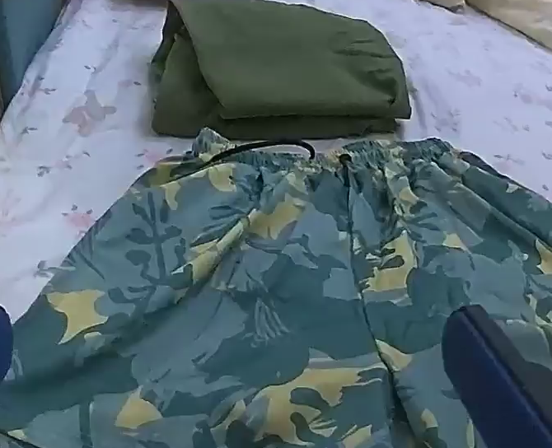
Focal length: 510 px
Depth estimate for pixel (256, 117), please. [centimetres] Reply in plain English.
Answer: 52.8 centimetres, roughly.
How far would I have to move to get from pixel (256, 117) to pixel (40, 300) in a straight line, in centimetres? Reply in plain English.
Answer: It comes to 30.2 centimetres.
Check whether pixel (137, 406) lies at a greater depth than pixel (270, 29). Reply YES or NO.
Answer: NO.
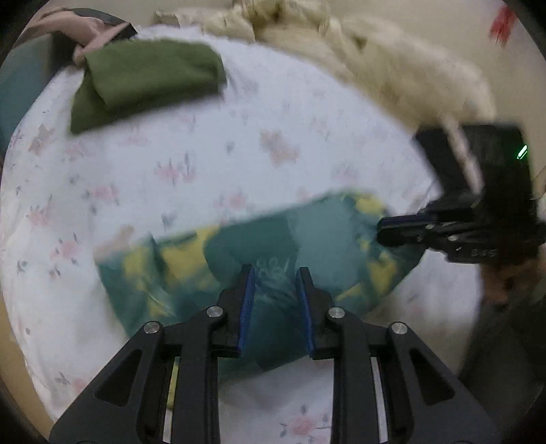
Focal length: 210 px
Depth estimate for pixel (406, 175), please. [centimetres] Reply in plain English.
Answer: 32.3 centimetres, roughly.
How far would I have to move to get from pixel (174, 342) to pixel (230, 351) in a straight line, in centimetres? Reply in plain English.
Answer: It comes to 2.2 centimetres.
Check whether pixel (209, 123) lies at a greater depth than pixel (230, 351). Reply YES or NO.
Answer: YES.
